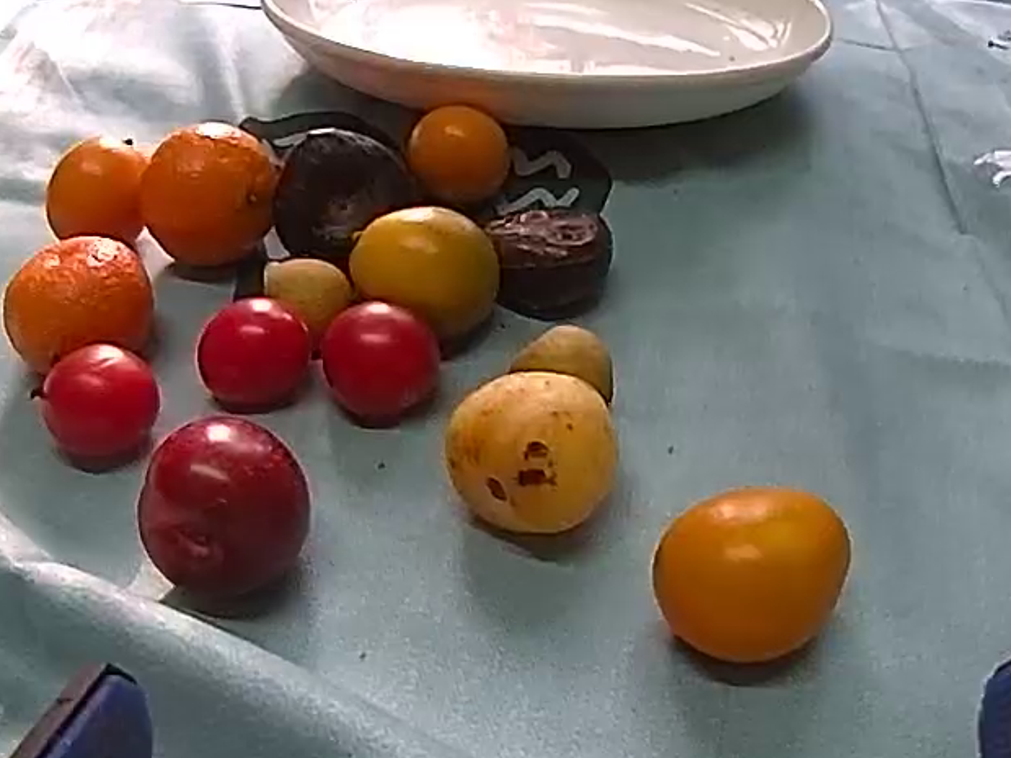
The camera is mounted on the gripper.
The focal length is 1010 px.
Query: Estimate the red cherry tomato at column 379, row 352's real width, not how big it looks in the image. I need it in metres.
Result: 0.031m
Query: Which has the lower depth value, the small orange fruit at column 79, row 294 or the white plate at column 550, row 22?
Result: The small orange fruit
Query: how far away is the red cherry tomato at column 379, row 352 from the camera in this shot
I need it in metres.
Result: 0.253m
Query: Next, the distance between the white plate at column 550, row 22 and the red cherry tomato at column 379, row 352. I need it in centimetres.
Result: 27.9cm
